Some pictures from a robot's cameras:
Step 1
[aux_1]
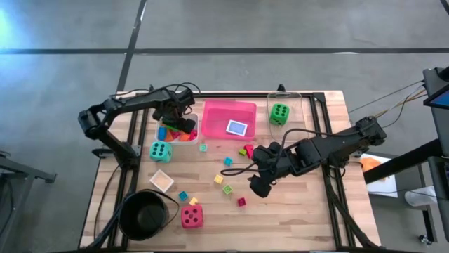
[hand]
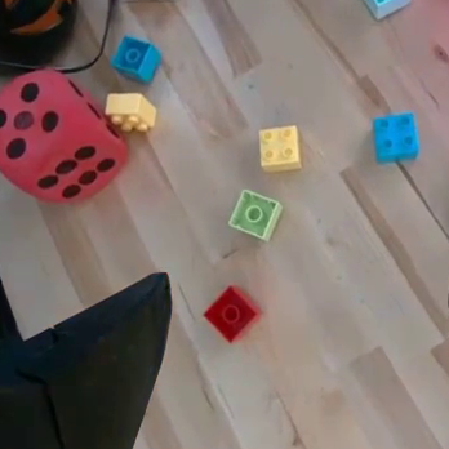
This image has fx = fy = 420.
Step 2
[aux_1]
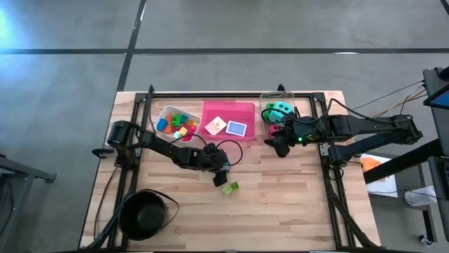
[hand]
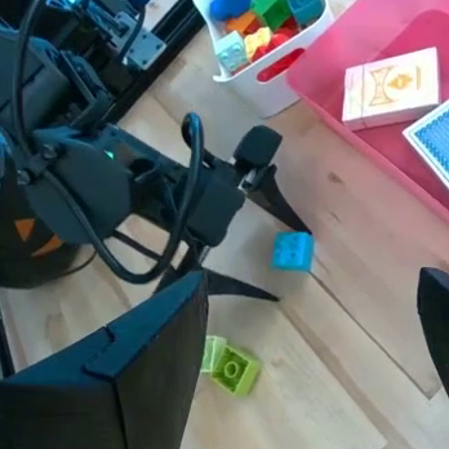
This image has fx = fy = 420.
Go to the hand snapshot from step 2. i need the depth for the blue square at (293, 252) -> ~0.385 metres.
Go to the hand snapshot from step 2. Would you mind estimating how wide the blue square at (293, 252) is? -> ~0.037 metres.
